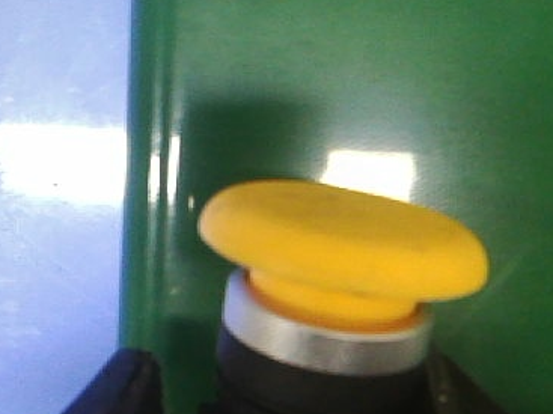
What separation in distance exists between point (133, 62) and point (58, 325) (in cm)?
9.1

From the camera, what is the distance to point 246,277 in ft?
0.367

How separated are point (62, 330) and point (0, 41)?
0.263 feet

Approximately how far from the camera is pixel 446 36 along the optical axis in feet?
0.468

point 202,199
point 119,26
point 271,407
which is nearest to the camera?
point 271,407

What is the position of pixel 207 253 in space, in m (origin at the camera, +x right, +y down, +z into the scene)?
(-0.014, 0.009, 0.144)

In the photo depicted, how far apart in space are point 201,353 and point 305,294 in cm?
4.7

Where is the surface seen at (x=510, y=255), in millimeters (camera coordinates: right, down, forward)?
(46, 10, 146)

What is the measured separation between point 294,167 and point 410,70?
0.029 metres

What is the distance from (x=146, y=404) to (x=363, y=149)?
0.064 meters

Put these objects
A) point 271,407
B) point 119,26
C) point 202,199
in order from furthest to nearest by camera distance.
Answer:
point 119,26
point 202,199
point 271,407

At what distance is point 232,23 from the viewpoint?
0.463 feet

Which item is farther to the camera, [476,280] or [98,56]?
[98,56]

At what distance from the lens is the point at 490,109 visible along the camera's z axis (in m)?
0.144

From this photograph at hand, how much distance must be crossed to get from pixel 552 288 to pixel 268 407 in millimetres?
72

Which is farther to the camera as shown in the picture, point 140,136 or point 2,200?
point 2,200

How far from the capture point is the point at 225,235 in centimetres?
10.9

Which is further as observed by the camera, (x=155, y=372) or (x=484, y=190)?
(x=484, y=190)

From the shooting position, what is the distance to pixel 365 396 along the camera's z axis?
0.101 meters

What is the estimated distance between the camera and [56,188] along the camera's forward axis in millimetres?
204

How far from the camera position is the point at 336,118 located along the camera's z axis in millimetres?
143

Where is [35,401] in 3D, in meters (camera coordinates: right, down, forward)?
(-0.067, 0.054, 0.204)

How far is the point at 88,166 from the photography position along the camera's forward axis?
0.667 ft
